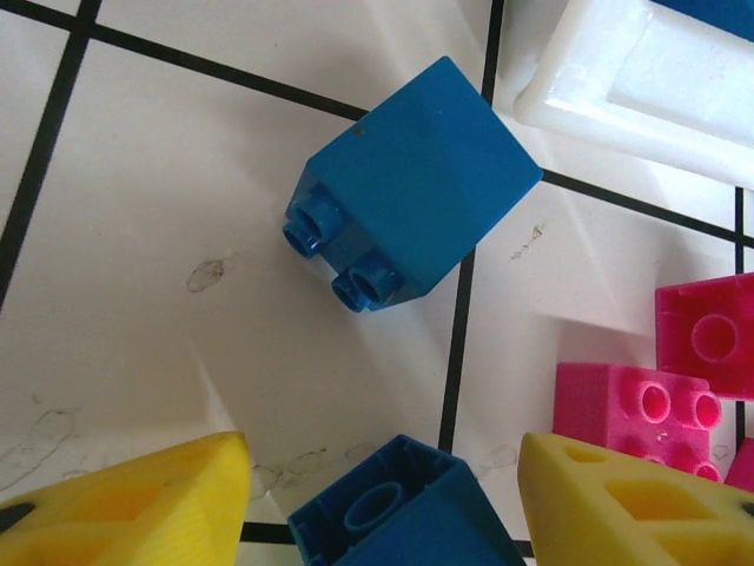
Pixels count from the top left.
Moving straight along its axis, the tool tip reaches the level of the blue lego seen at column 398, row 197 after 14 millimeters.
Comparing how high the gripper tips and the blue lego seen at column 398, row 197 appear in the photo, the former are lower.
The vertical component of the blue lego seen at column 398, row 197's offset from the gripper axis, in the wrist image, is 49 millimeters up.
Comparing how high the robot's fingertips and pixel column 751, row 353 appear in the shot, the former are lower.
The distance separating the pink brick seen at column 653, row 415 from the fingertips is 64 millimeters.
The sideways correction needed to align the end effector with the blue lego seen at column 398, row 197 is 3 millimeters to the right.
